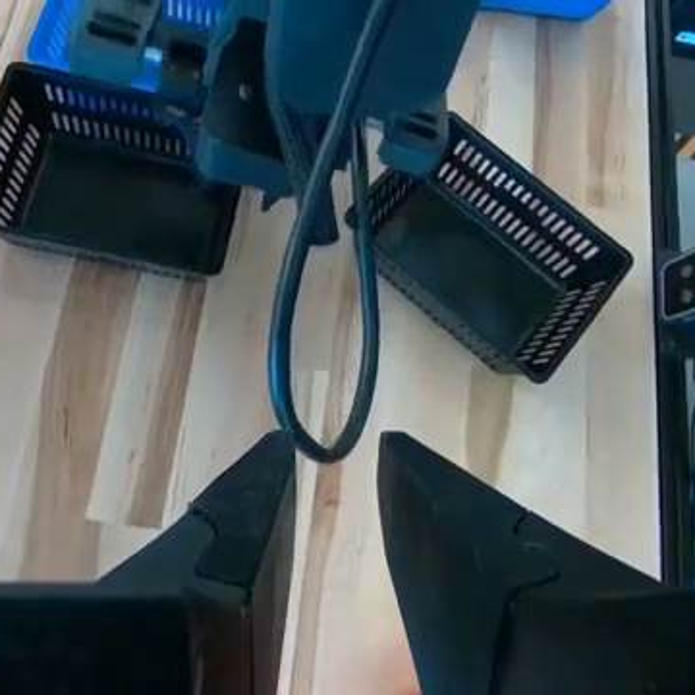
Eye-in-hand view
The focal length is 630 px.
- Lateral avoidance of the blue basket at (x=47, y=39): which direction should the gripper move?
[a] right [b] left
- [a] right
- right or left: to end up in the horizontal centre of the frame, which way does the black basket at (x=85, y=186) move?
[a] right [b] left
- [a] right
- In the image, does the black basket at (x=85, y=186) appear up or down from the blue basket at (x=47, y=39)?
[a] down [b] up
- [a] down
